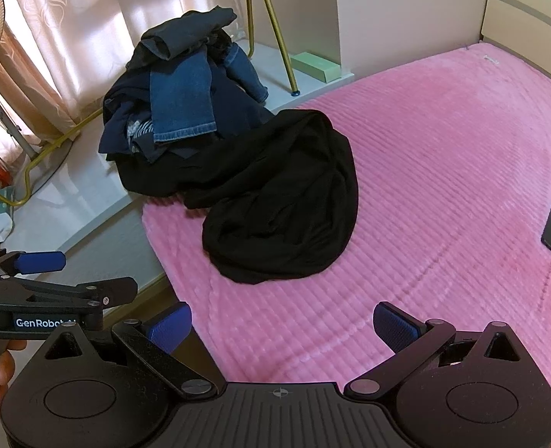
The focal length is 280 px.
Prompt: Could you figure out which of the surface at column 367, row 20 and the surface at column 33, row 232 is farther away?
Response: The surface at column 33, row 232.

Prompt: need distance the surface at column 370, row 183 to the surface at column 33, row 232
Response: 109.6 cm.

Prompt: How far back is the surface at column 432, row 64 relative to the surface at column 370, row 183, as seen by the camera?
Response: 13.9 cm.

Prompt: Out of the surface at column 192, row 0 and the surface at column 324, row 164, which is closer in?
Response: The surface at column 324, row 164.

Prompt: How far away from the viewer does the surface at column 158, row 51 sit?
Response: 43.9 cm.

